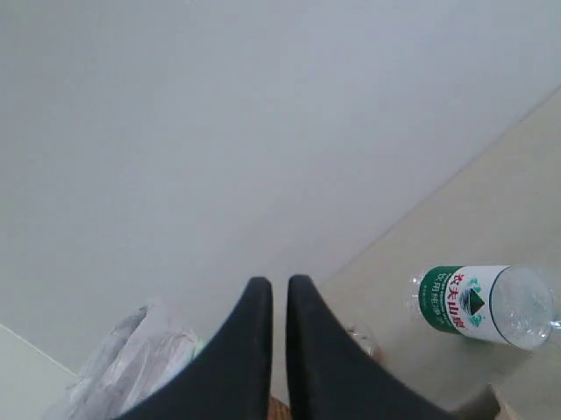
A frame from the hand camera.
How far is the point at (123, 355) from where the picture was taken, in millimetres?
approximately 431 millimetres
Depth to the green-label bottle near (482, 306), please. [millimetres]
approximately 347 millimetres
Of the point at (458, 281) and the point at (62, 70), is the latter farther from the camera? (Y/N)
Y
Distance to the point at (50, 323) exceeds distance to the point at (221, 123) by how much, in millimetres?
approximately 288 millimetres
Let me know the depth of the point at (301, 104). [millimetres]
approximately 648 millimetres
the depth at the point at (117, 196), in millimetres?
approximately 784 millimetres
So how far is the point at (123, 355) from the green-label bottle near (482, 306), in millimetres?
approximately 335 millimetres
